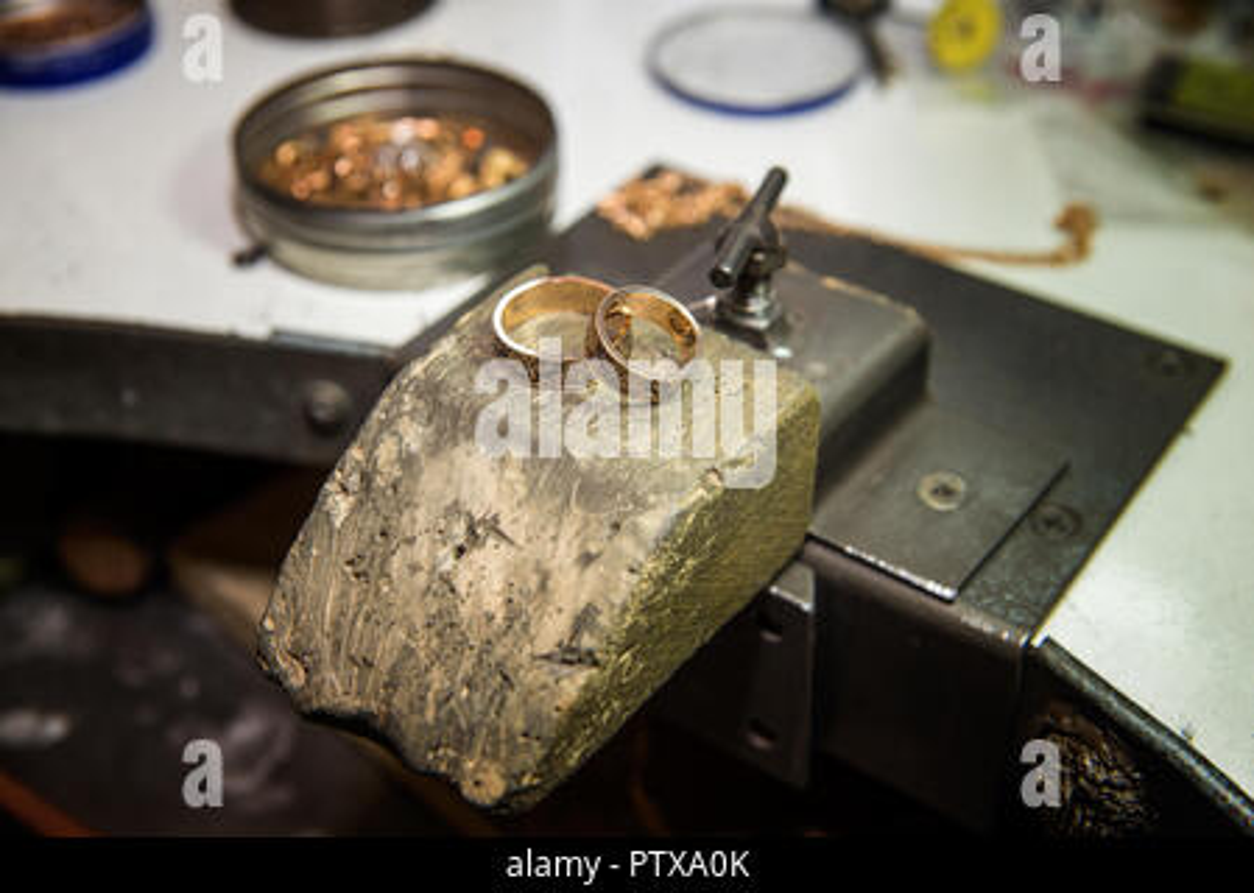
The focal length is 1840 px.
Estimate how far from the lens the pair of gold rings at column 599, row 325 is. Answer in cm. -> ~33 cm
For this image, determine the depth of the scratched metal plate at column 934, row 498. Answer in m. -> ~0.37 m
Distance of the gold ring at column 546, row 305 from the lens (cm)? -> ~35 cm
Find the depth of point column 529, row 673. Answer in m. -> ~0.31 m
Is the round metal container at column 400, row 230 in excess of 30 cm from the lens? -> yes
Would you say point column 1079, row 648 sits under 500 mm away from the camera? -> yes
